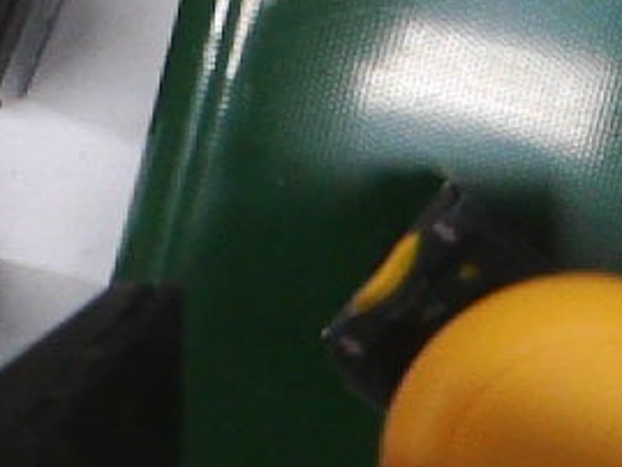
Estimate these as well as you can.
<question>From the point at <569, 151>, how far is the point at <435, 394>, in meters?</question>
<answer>about 0.079 meters</answer>
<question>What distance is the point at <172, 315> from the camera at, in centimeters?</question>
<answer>about 12.3 centimeters</answer>
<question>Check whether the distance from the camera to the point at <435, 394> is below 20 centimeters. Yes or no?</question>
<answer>yes</answer>
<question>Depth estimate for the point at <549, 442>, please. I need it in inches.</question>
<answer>about 4.2 inches</answer>
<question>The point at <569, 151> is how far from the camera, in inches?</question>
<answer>about 6.9 inches</answer>
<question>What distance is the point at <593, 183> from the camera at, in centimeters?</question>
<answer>about 17.7 centimeters</answer>
